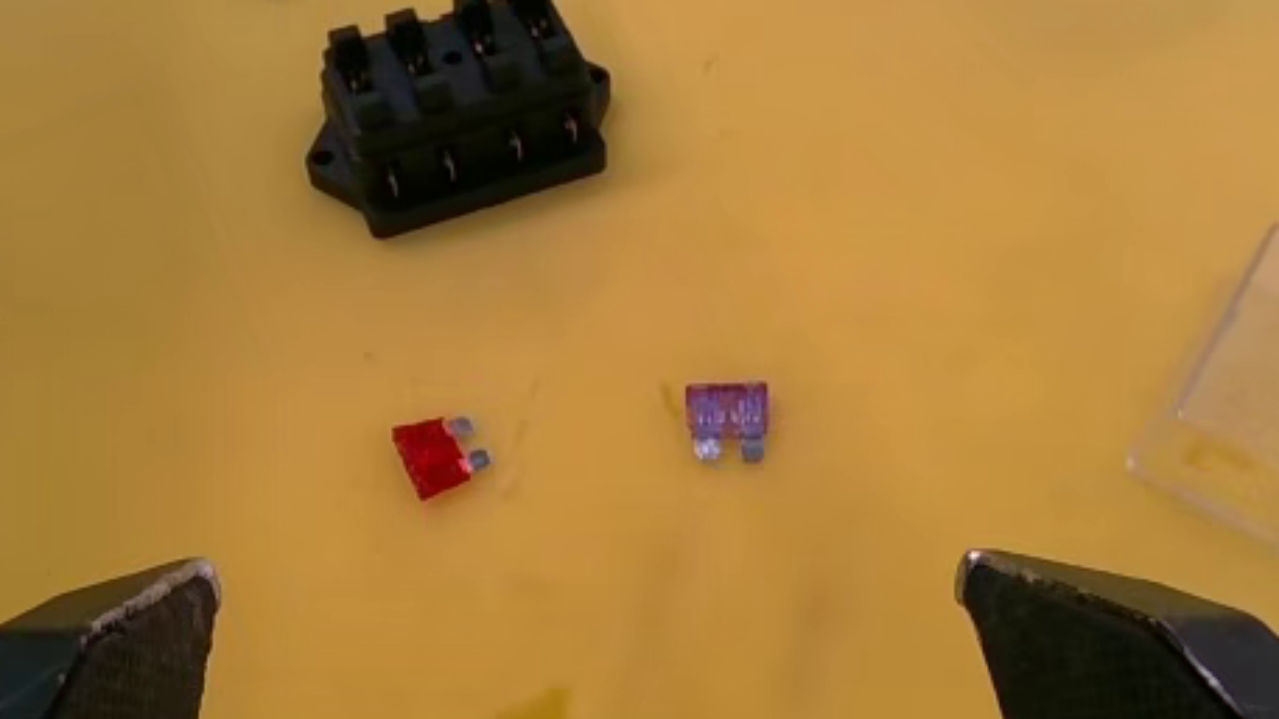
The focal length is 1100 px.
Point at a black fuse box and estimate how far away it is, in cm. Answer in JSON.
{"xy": [468, 110], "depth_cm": 26.6}
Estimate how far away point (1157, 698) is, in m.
0.074
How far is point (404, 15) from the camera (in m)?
0.272
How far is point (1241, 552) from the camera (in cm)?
22.4
